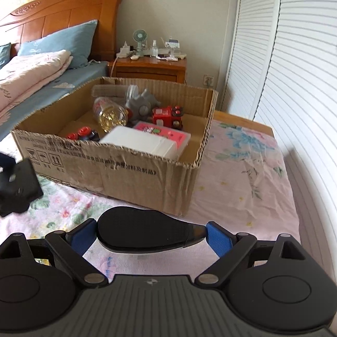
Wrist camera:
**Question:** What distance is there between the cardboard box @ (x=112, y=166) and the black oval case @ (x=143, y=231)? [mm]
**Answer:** 82 mm.

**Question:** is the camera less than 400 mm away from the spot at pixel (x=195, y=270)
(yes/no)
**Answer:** Yes.

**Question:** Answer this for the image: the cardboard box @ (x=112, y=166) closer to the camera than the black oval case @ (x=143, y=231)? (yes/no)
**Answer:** No.

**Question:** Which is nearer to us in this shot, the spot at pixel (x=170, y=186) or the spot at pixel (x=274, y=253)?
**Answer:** The spot at pixel (x=274, y=253).

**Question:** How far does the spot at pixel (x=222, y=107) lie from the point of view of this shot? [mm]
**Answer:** 1441 mm.

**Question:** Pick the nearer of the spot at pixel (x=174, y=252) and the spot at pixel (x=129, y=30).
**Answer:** The spot at pixel (x=174, y=252).

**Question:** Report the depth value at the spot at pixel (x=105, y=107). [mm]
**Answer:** 273 mm.

